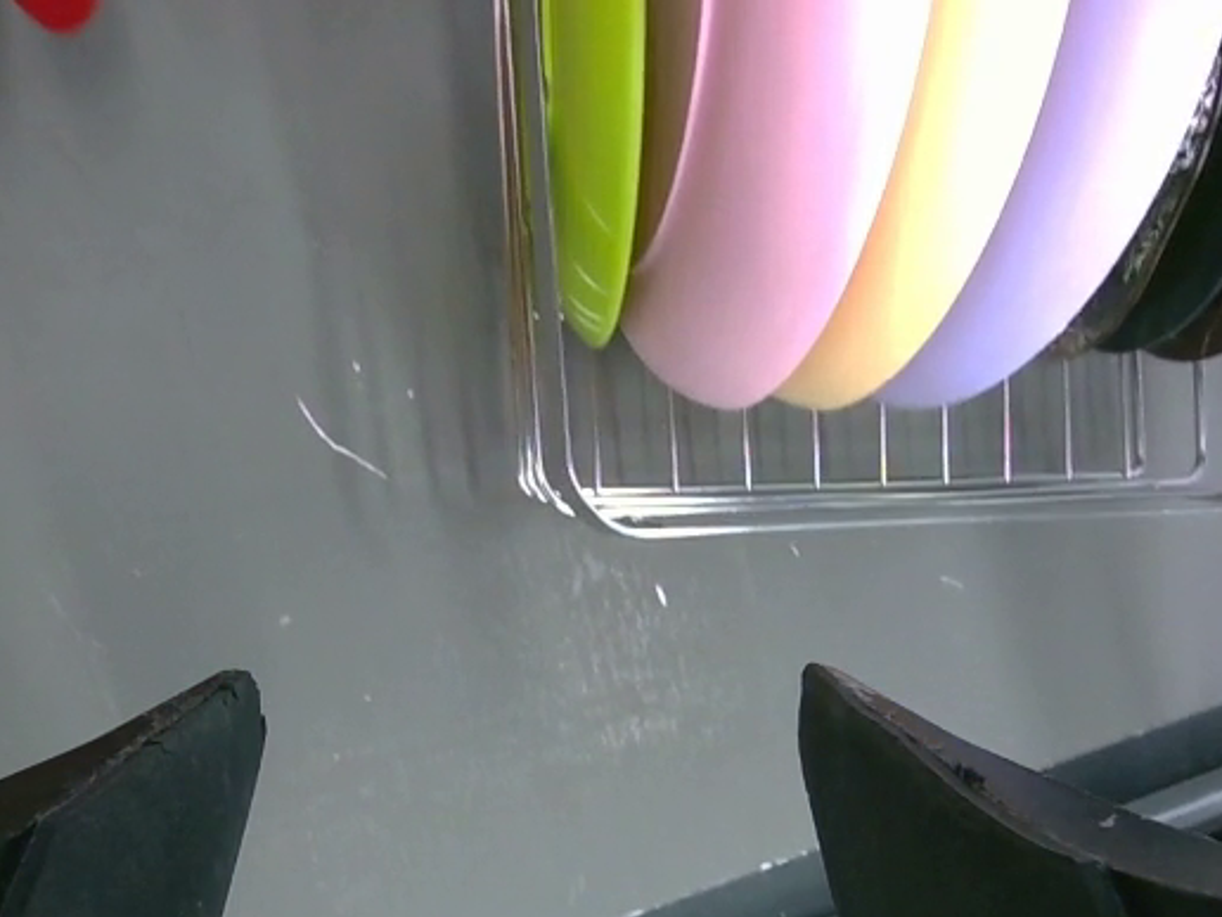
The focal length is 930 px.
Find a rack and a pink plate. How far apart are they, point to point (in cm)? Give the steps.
Rack: at (1083, 437), depth ≈ 41.6 cm
Pink plate: at (777, 124), depth ≈ 17.7 cm
Gap in the image plane ≈ 20.8 cm
Depth gap = 41.6 - 17.7 = 23.9 cm
Distance = √(gap in the image plane² + depth gap²) = √(20.8² + 23.9²) = 31.7 cm
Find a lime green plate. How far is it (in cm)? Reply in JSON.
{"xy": [593, 36], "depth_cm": 19.6}
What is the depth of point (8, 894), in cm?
7.9
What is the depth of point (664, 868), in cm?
36.1
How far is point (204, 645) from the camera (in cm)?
31.5
